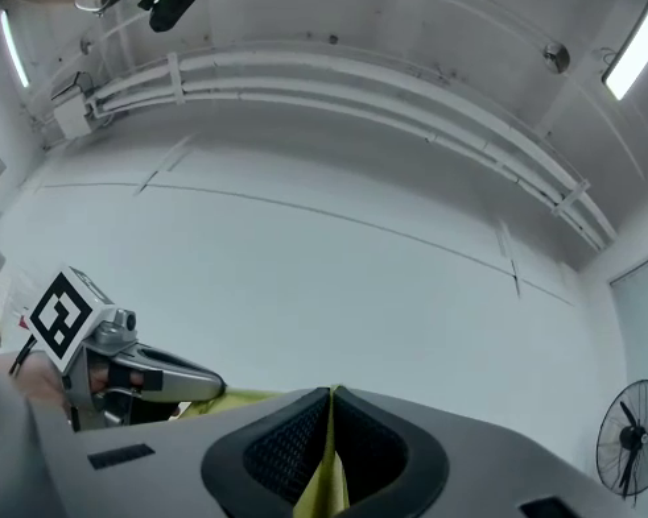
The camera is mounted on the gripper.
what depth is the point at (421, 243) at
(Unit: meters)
Approx. 0.967 m
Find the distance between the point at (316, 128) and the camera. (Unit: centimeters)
Approx. 154.6 cm
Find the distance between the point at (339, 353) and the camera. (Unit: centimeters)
Approx. 65.2 cm
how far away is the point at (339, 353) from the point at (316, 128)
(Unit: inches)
Approx. 66.3 in
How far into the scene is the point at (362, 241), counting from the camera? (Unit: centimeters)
Approx. 92.3 cm
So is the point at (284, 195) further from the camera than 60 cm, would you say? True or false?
True
